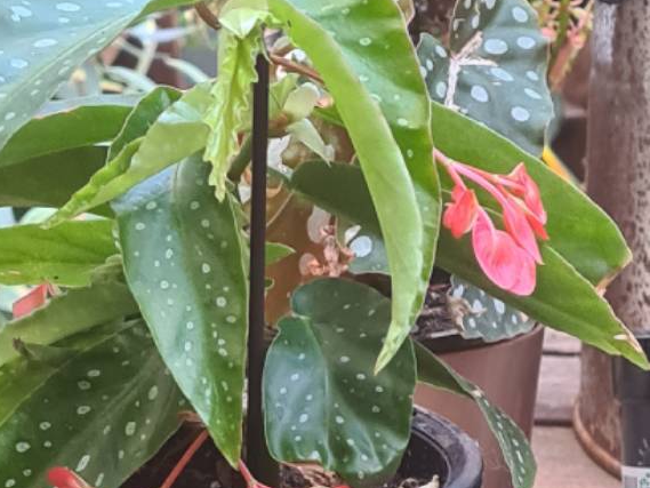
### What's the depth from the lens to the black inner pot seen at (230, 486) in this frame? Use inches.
31.6 inches

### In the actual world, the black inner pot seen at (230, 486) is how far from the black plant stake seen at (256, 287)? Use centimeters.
9.7 centimeters

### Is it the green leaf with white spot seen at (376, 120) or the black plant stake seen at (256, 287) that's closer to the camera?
the green leaf with white spot

